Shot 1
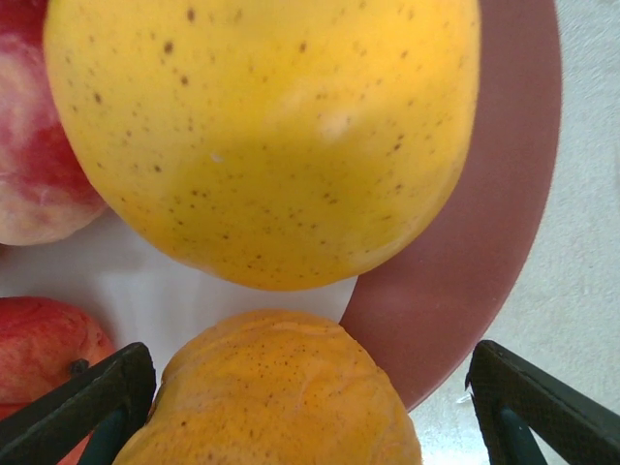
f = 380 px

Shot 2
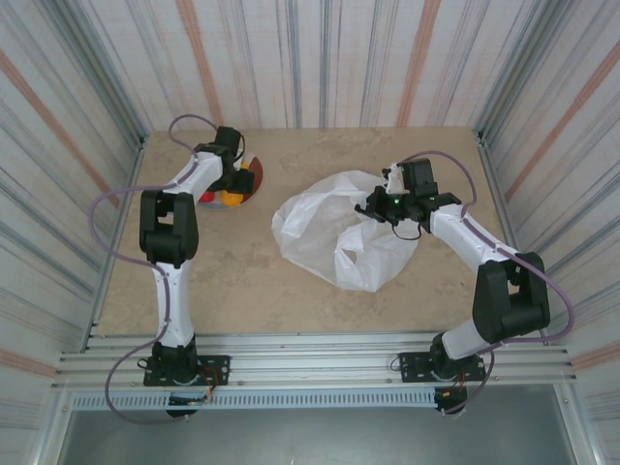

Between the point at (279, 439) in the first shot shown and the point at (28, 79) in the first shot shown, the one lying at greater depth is the point at (28, 79) in the first shot shown.
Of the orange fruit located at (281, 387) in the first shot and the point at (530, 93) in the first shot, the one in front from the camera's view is the orange fruit located at (281, 387) in the first shot.
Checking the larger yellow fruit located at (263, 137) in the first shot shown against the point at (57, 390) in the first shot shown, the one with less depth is the larger yellow fruit located at (263, 137) in the first shot shown.
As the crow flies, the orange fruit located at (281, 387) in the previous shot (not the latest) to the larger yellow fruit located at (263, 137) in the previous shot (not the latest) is 0.042 metres.
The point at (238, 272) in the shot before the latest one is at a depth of 0.065 metres.
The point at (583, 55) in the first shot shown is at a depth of 0.114 metres.
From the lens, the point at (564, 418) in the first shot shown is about 0.062 metres away.
